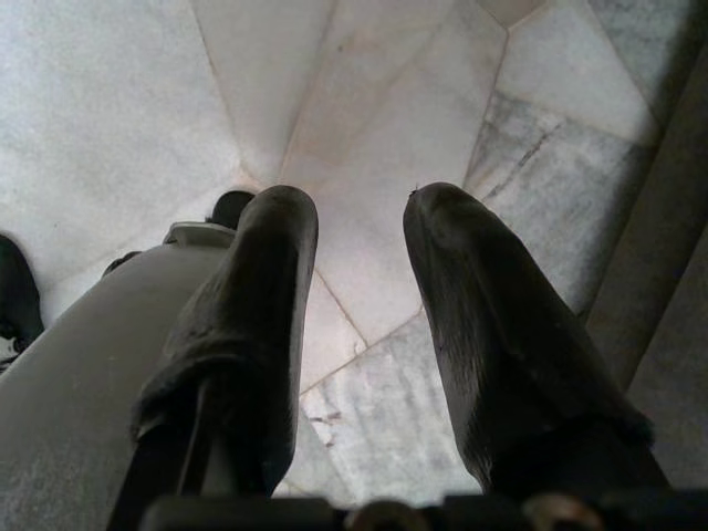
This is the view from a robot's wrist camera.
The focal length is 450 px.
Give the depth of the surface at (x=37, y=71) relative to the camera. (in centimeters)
Depth: 53.8 cm.
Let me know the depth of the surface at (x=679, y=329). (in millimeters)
It's 442 mm away.
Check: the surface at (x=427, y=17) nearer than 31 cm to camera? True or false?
false
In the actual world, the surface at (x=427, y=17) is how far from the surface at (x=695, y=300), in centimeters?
I'd say 45.7 cm.
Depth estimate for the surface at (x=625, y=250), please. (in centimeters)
It's roughly 56.5 cm from the lens.
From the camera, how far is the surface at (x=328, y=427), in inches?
I'd estimate 26.4 in.
